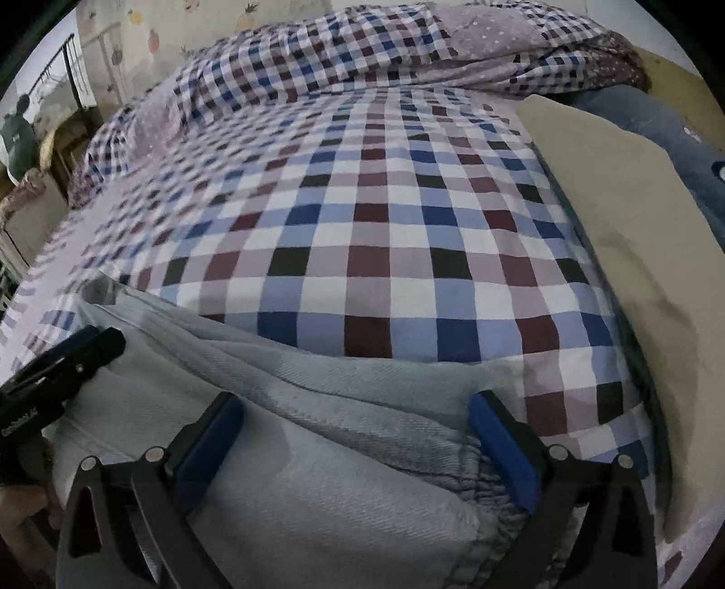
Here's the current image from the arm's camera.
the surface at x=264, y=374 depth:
12.4 centimetres
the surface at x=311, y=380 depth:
12.2 centimetres
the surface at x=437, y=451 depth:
9.9 centimetres
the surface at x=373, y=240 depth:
18.1 centimetres
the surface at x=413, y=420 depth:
10.8 centimetres
